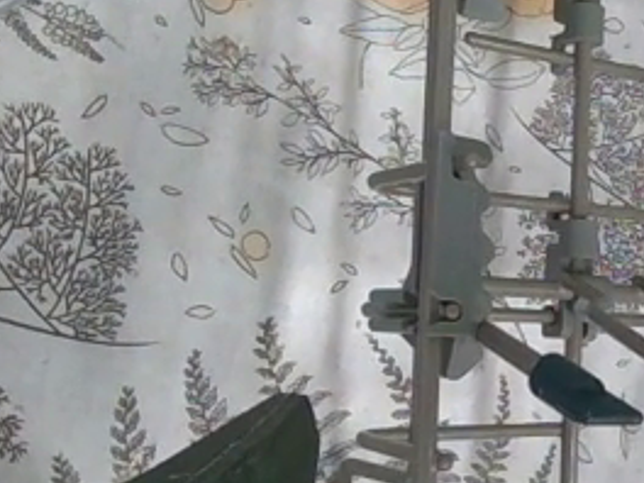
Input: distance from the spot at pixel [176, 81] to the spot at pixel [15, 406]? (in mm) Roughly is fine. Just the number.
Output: 84
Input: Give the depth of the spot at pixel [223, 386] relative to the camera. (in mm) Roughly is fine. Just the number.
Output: 274
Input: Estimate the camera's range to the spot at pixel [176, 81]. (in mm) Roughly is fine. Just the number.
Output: 272
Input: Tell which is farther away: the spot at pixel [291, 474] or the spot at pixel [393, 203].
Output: spot at pixel [393, 203]
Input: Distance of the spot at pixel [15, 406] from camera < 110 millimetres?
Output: nope
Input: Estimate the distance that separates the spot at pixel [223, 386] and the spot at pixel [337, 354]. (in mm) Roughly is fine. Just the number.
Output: 31
